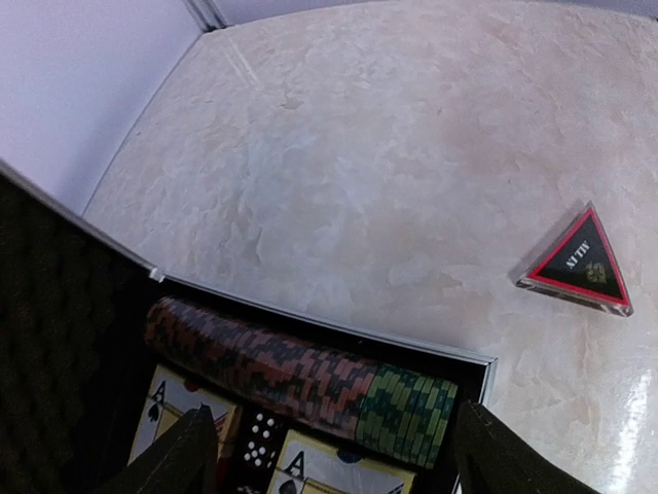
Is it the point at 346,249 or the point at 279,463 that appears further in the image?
the point at 346,249

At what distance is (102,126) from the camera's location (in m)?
0.388

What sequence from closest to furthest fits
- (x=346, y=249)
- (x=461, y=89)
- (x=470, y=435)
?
(x=470, y=435), (x=346, y=249), (x=461, y=89)

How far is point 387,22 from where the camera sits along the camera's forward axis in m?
0.321

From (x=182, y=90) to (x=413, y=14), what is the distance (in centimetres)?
28.3

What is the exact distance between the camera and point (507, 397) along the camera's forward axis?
155mm

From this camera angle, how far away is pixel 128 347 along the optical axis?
0.647 feet

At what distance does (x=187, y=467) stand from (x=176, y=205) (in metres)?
0.262

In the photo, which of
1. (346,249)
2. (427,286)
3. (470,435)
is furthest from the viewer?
(346,249)

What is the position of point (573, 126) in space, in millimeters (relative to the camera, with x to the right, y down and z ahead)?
(169, -84, 204)

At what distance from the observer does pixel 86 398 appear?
183mm

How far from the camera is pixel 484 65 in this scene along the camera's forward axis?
253 millimetres

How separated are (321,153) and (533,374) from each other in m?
0.203

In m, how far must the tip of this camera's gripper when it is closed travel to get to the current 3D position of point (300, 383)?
0.058

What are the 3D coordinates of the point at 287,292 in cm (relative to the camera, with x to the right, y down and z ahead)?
(-2.7, 2.8, 22.3)

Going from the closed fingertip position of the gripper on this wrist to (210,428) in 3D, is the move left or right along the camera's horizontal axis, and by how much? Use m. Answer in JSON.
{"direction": "left", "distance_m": 0.036}

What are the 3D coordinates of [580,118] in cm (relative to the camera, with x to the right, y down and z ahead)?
(17.7, -9.1, 20.4)

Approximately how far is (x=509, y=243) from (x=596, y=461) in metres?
0.130

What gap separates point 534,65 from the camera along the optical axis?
237 mm

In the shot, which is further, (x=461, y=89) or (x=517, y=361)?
(x=461, y=89)

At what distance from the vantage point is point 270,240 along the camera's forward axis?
0.245 metres

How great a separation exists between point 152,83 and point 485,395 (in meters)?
0.538

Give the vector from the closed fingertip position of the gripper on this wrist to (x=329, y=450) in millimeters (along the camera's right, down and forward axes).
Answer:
(-2, 42, 56)

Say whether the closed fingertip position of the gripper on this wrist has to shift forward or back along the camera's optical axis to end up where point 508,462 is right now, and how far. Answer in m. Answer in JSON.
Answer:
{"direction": "back", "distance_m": 0.033}

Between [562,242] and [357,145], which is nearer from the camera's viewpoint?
[562,242]

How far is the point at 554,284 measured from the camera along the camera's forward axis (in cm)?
16.1

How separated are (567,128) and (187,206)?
301 mm
